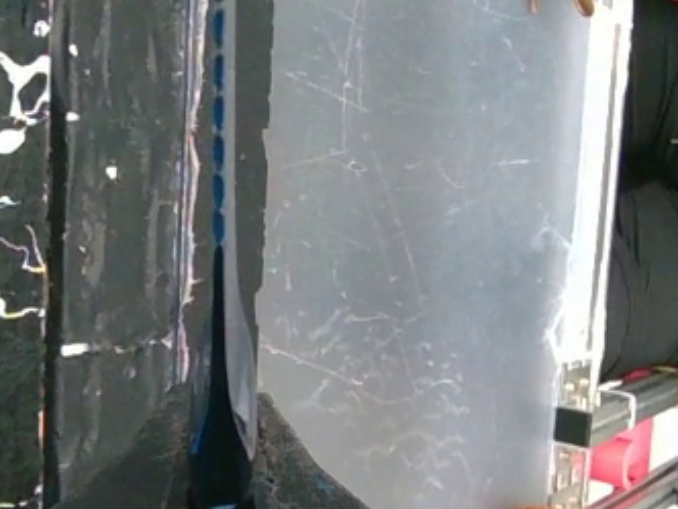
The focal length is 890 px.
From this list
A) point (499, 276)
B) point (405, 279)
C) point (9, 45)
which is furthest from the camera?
point (499, 276)

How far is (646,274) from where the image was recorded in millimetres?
885

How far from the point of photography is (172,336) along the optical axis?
40.5 centimetres

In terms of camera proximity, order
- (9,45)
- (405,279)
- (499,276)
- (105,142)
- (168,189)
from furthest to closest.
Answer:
1. (499,276)
2. (405,279)
3. (168,189)
4. (105,142)
5. (9,45)

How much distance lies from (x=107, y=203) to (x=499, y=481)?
17.23 inches

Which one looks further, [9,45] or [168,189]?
[168,189]

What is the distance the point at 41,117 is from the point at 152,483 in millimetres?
272

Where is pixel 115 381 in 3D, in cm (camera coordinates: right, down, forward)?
(-9.9, 5.6, 38.1)

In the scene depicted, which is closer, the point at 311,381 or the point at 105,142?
the point at 105,142

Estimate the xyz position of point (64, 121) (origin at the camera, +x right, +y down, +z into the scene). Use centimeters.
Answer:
(-11.2, -5.4, 35.2)

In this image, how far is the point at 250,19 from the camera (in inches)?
16.81

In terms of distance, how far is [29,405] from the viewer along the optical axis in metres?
0.344

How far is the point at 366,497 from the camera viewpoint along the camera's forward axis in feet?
1.792

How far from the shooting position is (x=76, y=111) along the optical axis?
356 mm

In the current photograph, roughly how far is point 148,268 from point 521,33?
14.68 inches

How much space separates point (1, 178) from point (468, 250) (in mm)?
364

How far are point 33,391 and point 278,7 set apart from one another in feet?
0.731

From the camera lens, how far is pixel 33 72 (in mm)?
334

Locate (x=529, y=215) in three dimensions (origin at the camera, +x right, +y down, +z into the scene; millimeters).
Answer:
(141, -28, 687)

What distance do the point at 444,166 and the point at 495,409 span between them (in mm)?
201

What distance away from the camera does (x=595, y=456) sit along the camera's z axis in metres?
0.817

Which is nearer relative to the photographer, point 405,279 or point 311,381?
point 311,381

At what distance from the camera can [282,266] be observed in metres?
0.461
